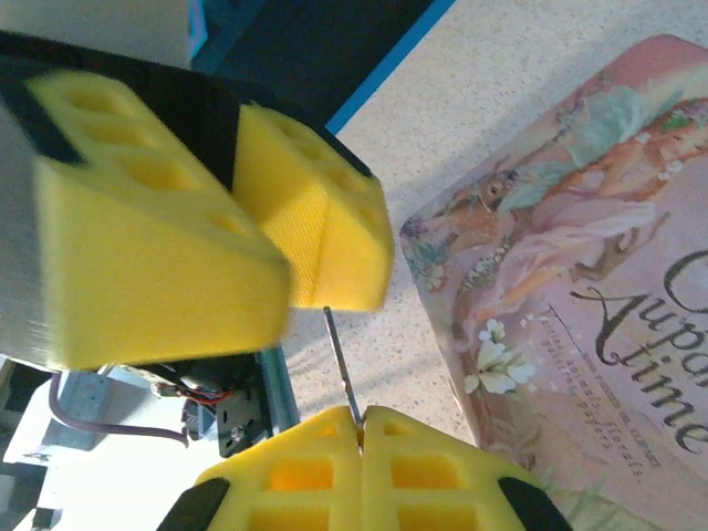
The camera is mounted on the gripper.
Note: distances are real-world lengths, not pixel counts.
range the spot at pixel x=493, y=253 to the spot at pixel x=593, y=333 = 67 mm.
Distance (the spot at pixel x=389, y=454, the spot at pixel x=175, y=250) = 46 mm.
nearer to lens (the spot at pixel x=389, y=454 / the spot at pixel x=565, y=499) = The spot at pixel x=389, y=454.
estimated depth of the spot at pixel x=593, y=333 = 175 mm.
line length the spot at pixel x=511, y=295 to the spot at pixel x=565, y=499 = 89 mm.
